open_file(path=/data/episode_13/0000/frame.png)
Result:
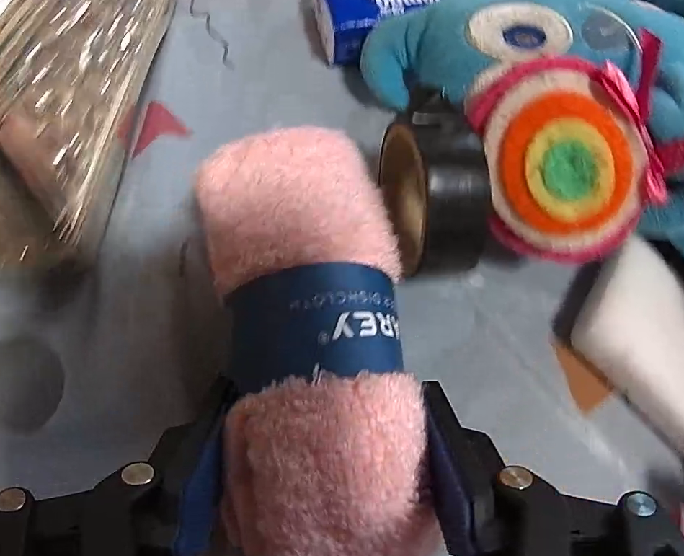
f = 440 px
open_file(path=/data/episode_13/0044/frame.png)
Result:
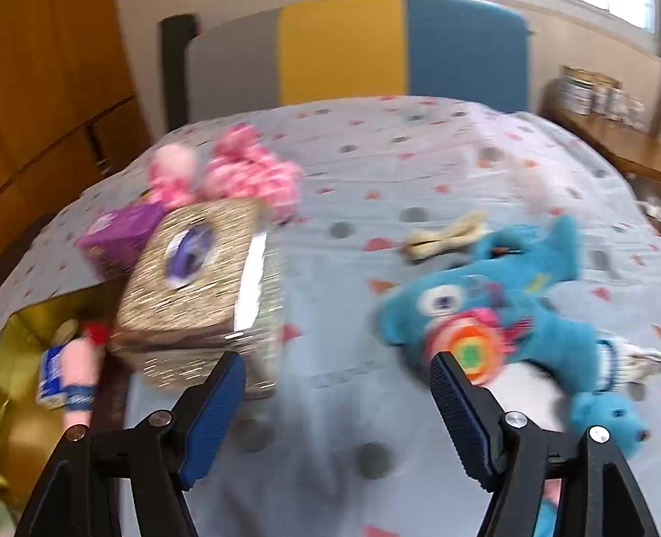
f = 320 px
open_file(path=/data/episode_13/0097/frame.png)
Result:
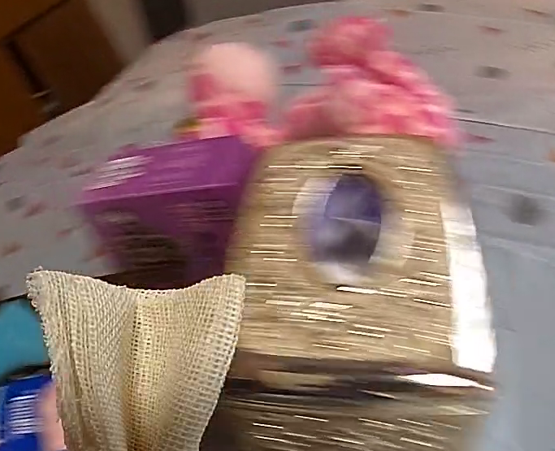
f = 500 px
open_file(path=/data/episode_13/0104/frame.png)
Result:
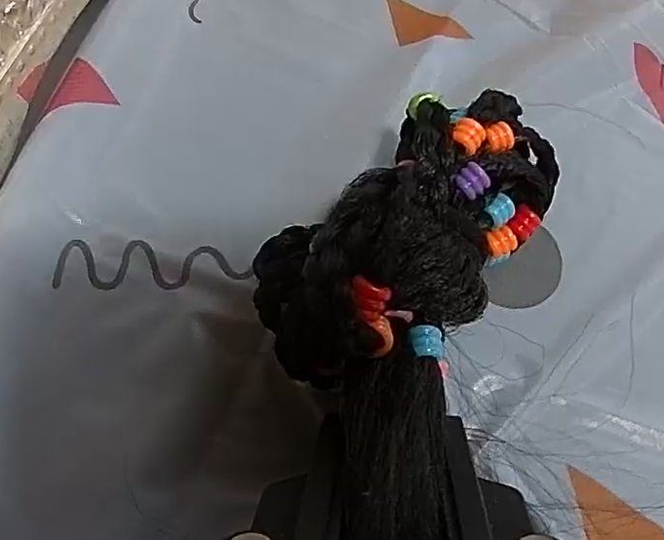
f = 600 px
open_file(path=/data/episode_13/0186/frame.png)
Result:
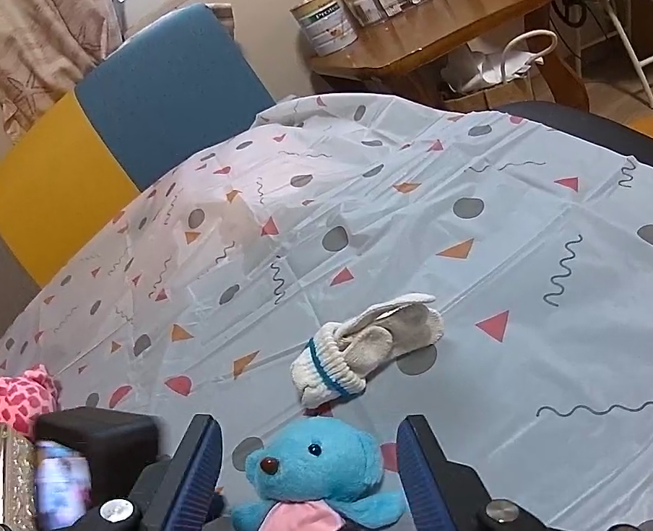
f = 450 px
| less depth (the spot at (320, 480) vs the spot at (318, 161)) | The spot at (320, 480) |
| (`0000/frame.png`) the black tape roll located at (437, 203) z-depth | 112 millimeters |
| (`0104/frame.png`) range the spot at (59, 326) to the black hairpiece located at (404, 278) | 80 millimeters |
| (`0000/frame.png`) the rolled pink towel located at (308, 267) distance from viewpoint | 97 millimeters |
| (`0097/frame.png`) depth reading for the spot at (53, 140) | 754 millimeters |
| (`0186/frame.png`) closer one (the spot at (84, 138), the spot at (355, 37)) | The spot at (84, 138) |
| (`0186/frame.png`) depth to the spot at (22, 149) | 906 millimeters |
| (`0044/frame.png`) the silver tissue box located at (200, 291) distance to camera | 207 millimeters |
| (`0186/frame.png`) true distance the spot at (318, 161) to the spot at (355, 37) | 724 millimeters |
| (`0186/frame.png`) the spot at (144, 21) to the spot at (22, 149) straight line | 513 millimeters |
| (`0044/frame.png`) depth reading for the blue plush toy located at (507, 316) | 207 millimeters |
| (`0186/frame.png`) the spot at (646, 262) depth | 264 millimeters |
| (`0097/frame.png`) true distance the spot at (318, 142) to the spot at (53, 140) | 609 millimeters |
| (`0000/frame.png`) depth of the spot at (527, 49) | 120 millimeters |
